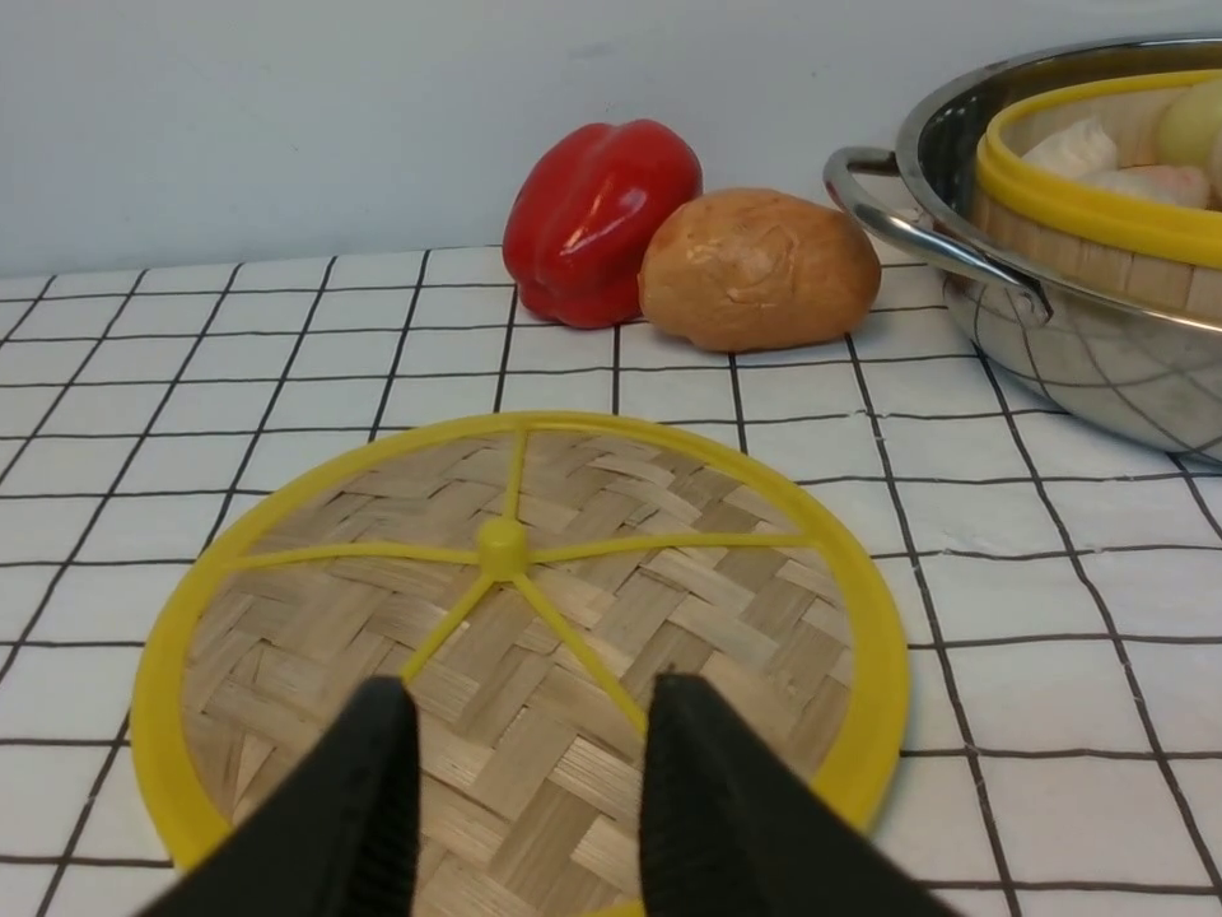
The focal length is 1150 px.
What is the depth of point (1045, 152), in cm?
41.1
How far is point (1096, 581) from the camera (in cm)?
34.6
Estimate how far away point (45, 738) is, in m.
0.326
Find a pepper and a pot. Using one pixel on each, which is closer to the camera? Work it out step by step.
Pepper: pixel (612, 180), depth: about 45.5 cm
Pot: pixel (1184, 383), depth: about 35.6 cm
Depths: 35.6 < 45.5
Closer: pot
